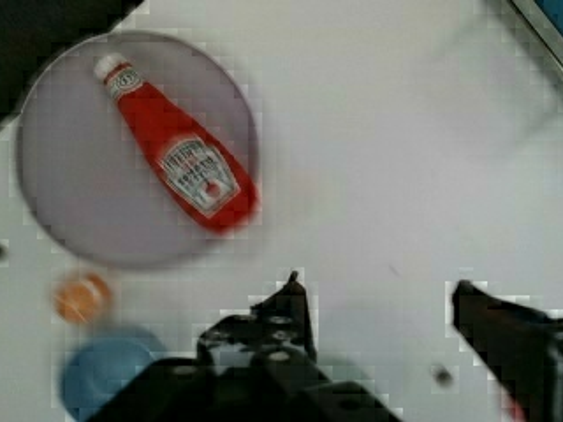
Q1. what depth is the plate at [62, 203] at
I need it in millimetres. Reply in plain English.
A1. 558 mm, roughly.

Q2. Is the ketchup at [183, 150] out past 300 mm from the camera? (yes/no)
A2. Yes

Q3. Tell me the distance between the surface at [278, 192] and the surface at [472, 363]. I need it in millimetres. Reply in plain English.
A3. Around 274 mm.

Q4. What depth would a depth sensor at the camera report for the surface at [278, 192] (millimetres)? Reply in plain English.
A4. 576 mm from the camera.

Q5. Depth to the surface at [412, 199], please. I need it in millimetres. Reply in plain English.
A5. 582 mm.

